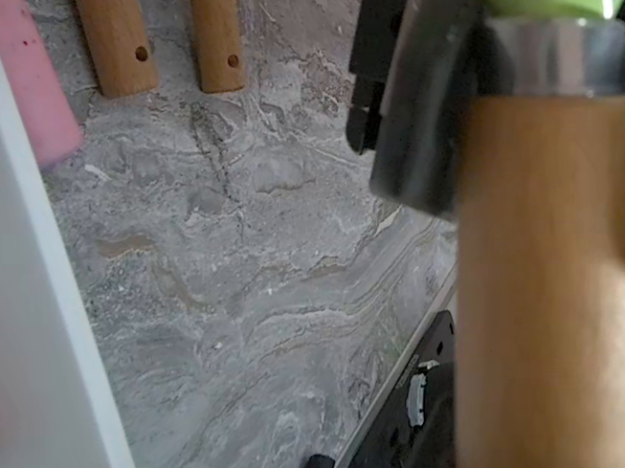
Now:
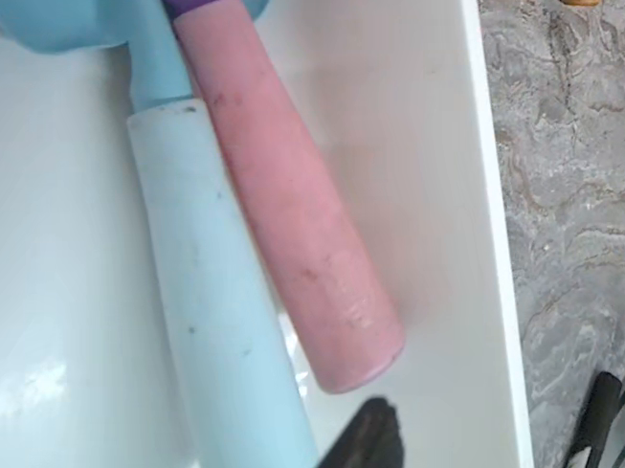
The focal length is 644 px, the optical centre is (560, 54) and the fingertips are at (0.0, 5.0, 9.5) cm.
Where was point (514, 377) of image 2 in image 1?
out of view
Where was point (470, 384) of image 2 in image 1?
out of view
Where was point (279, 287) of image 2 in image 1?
out of view
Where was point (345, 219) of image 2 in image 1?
out of view
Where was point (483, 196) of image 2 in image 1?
[55, 311]
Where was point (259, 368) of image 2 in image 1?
out of view
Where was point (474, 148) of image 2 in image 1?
[35, 265]
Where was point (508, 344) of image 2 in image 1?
[112, 459]
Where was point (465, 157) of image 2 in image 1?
[26, 275]
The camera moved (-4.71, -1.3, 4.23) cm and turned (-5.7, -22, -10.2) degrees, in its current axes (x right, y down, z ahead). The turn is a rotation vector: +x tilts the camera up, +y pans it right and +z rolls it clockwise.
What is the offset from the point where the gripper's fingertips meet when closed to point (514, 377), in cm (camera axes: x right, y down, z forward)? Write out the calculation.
Match in image 1: out of view, so can't triangulate
Depth ≈ 17.9 cm
Right of the camera ≈ -1.3 cm
Down from the camera ≈ 8.4 cm
Offset = (right, down, depth) - fingertips = (-1.3, 8.4, 17.9) - (0.0, 5.0, 9.5) = (-1.3, 3.4, 8.4) cm
Between the fingers? no
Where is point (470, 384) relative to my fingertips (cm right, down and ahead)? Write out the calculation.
Match in image 1: out of view, so can't triangulate
Depth ≈ 18.0 cm
Right of the camera ≈ -2.5 cm
Down from the camera ≈ 8.6 cm
Offset = (right, down, depth) - fingertips = (-2.5, 8.6, 18.0) - (0.0, 5.0, 9.5) = (-2.5, 3.6, 8.5) cm
Between the fingers? no
